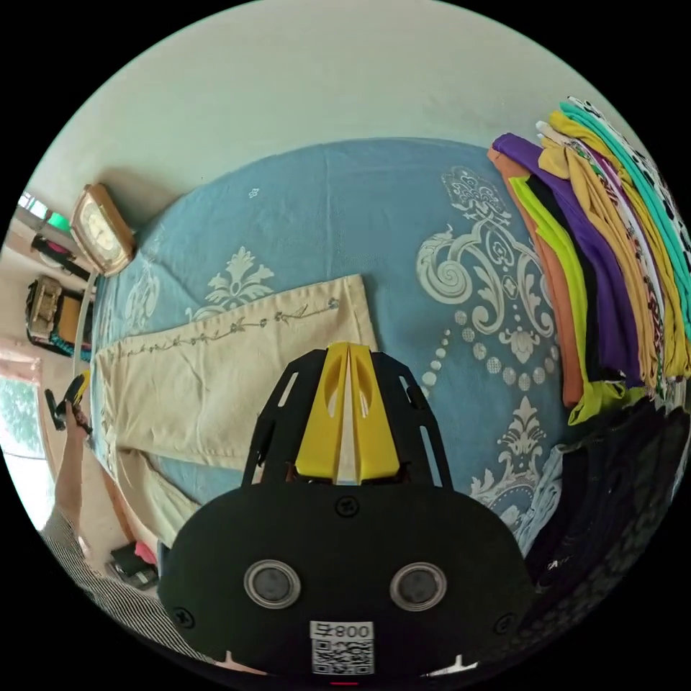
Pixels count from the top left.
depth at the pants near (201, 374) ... 22.3 cm
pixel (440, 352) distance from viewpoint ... 17.8 cm
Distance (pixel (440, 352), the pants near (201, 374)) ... 28.3 cm
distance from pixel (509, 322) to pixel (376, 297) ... 14.4 cm
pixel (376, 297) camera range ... 19.5 cm
